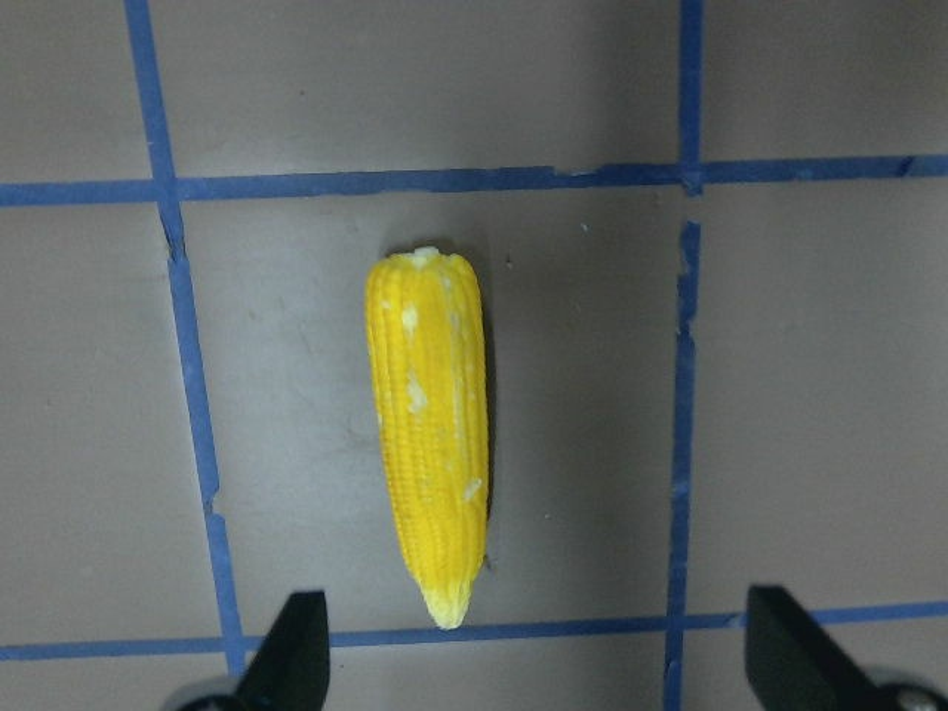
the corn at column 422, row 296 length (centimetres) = 18
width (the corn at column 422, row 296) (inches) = 2
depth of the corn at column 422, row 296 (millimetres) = 276
